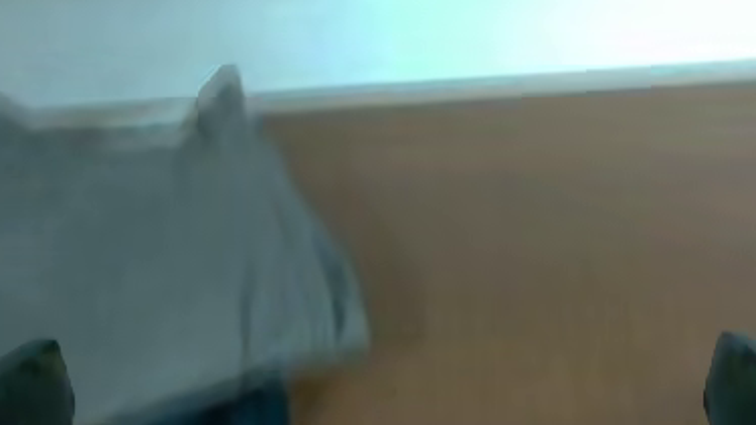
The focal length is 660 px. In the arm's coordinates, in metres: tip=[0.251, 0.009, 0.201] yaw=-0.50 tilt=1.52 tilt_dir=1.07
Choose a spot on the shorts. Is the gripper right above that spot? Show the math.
Shorts: pixel (49, 270)
Where the gripper would land: below the image
Offset right in the image ≈ -0.171 m
Offset up in the image ≈ 0.172 m
Image right, in the arm's axes = (cos(yaw), sin(yaw)) = (cos(-0.50), sin(-0.50)) = (0.878, -0.479)
Image up, in the arm's axes = (-sin(yaw), cos(yaw)) = (0.479, 0.878)
Move = offset right · image right + offset up · image up = -0.171 · (0.878, -0.479) + 0.172 · (0.479, 0.878) = (-0.068, 0.233) m
Goal = tip + move = (0.251, 0.009) + (-0.068, 0.233) = (0.183, 0.242) m
Length of the move = √((-0.068)² + 0.233²) = 0.243 m
Lined up (within 0.02 m)? 0.243 ≥ 0.02, so no
